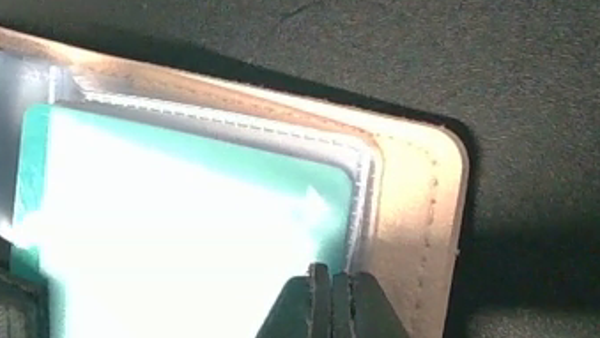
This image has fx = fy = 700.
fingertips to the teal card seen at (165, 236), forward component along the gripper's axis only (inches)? roughly 0.4 in
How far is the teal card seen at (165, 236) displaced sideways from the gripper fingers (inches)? left 1.0 in
